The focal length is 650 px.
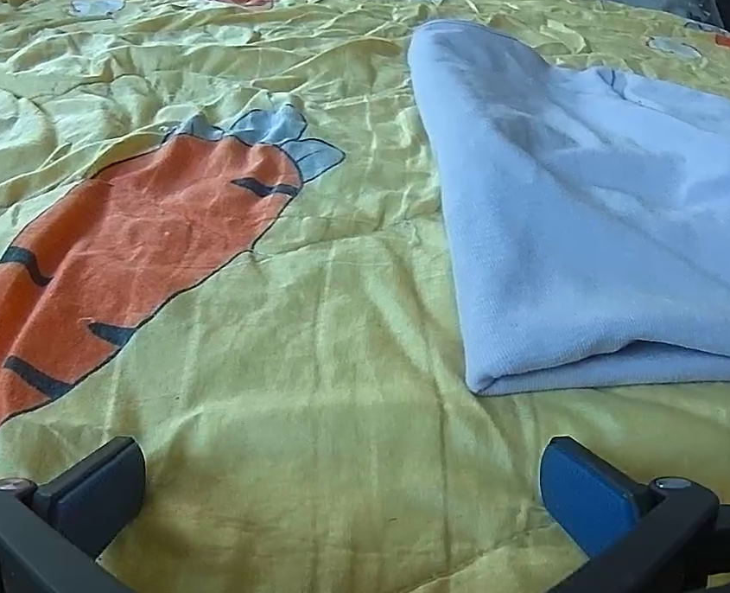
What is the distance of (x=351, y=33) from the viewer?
472mm

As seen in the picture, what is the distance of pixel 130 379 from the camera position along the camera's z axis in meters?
0.171

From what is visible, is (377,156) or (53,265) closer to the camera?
(53,265)

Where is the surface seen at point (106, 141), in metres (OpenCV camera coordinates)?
(-0.120, -0.072, 0.279)

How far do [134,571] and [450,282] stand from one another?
0.134 meters

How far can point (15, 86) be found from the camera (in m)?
0.354

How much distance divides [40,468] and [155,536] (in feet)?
0.115

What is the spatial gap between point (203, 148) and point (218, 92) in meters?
0.071

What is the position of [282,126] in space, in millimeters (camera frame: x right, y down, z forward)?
(-39, -82, 303)

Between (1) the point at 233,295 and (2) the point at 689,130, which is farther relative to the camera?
(2) the point at 689,130

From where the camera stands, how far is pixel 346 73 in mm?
379

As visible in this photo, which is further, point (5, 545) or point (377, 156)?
point (377, 156)

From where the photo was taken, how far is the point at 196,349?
18.3 cm

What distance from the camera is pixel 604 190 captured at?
9.07 inches

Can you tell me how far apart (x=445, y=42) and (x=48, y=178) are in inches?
8.38

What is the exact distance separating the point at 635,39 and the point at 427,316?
0.514 meters

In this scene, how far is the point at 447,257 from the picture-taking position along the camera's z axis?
0.736 feet

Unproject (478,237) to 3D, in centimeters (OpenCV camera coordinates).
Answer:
(3.6, -1.9, 20.1)

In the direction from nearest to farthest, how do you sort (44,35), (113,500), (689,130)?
(113,500) < (689,130) < (44,35)

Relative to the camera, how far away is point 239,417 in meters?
0.164

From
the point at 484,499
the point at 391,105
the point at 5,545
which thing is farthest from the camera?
the point at 391,105

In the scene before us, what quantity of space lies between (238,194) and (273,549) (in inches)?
6.24

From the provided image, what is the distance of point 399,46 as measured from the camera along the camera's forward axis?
1.436 ft
